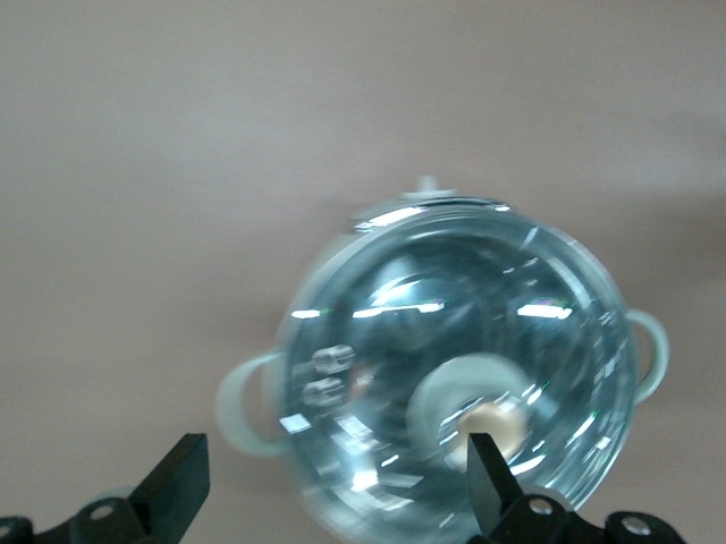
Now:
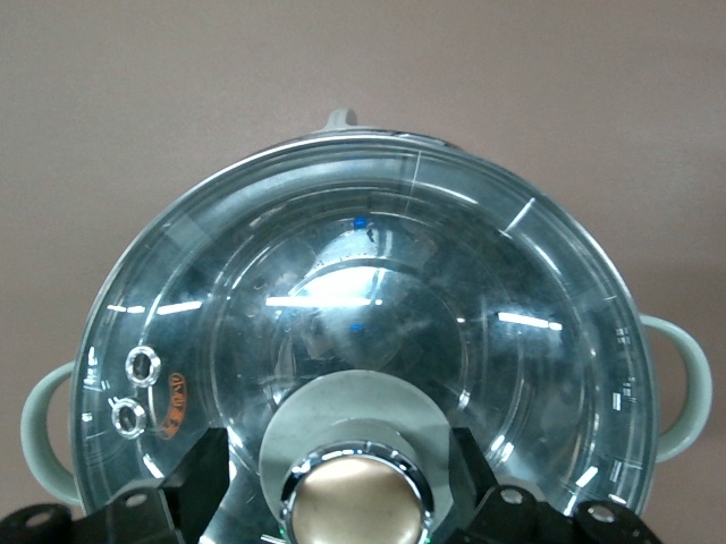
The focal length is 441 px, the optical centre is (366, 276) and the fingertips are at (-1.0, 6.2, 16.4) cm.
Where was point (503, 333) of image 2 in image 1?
[523, 323]
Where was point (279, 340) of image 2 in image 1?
[389, 333]
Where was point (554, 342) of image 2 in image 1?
[565, 327]
